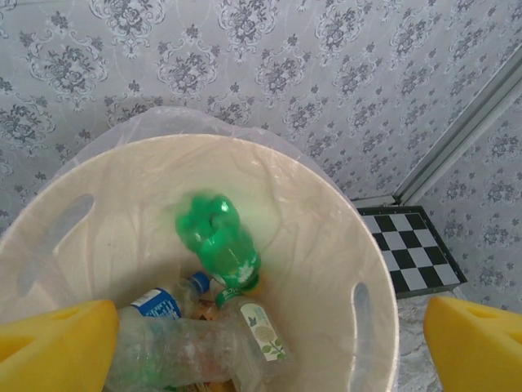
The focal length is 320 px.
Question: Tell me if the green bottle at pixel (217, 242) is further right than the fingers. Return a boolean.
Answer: false

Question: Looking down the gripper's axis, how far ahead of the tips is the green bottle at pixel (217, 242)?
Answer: ~22.4 cm

